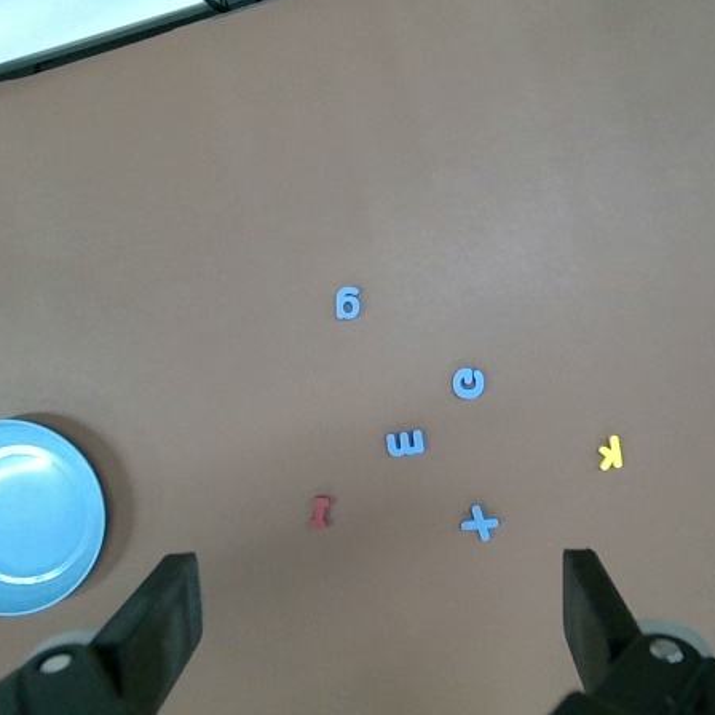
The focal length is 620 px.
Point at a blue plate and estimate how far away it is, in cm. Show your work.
Pixel: (7, 516)
Endpoints: (7, 420), (7, 615)
Size in pixels = 615 - 420 = 195 px
Physical size ≈ 19.6 cm
Distance from the camera = focal length * physical size / size in pixels = 620 * 19.6 / 195 = 62.3 cm
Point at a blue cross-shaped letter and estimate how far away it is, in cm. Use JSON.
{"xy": [481, 524], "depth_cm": 62.0}
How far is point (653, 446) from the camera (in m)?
0.616
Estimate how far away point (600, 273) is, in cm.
61.4
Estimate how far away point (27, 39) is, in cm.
61.5
